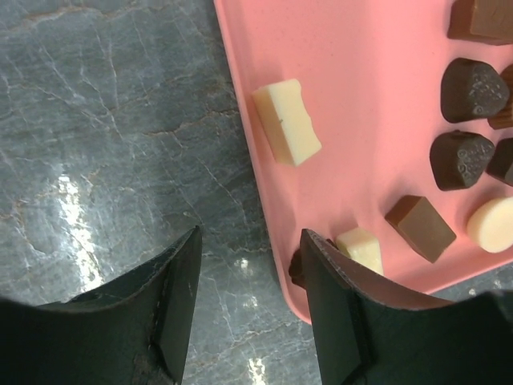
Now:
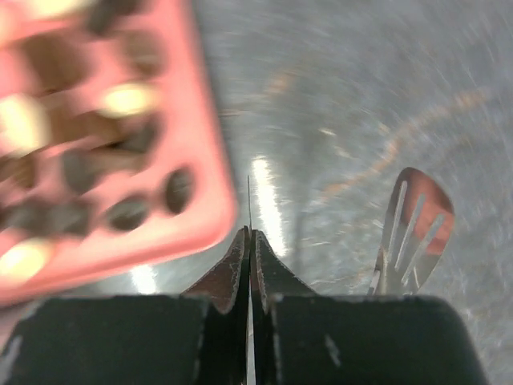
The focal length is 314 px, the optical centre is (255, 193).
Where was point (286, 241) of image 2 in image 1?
out of view
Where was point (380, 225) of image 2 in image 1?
out of view
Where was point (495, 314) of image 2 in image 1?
out of view
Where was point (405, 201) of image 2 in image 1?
out of view
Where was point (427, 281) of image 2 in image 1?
out of view
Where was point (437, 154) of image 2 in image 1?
out of view
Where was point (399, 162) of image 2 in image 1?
out of view
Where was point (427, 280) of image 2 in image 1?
out of view
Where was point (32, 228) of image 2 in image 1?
out of view
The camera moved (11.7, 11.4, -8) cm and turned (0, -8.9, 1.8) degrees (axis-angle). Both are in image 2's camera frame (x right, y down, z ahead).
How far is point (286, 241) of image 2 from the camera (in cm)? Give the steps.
Same point in image 1: out of view, so can't triangulate
Depth by eye ≈ 28.0 cm
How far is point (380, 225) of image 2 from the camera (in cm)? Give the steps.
Same point in image 1: out of view, so can't triangulate
Depth by eye ≈ 28.5 cm
